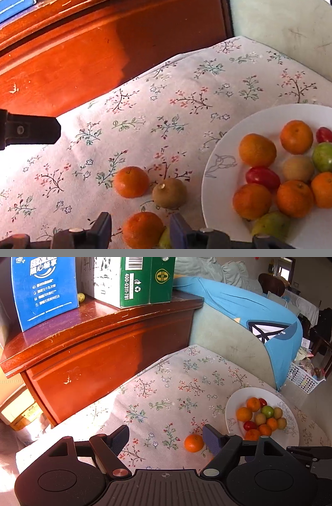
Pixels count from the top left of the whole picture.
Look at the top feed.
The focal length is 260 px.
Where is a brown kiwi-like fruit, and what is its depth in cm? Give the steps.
Pixel: (169, 193)
Opposite edges: (151, 194), (187, 194)
Apparent size = 187 - 151 = 36 px
Physical size ≈ 3.1 cm
Depth = focal length · physical size / apparent size = 260 · 3.1 / 36 = 22.4 cm
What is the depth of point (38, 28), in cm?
30.1
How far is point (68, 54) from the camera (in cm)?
35.4
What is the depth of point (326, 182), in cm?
16.3
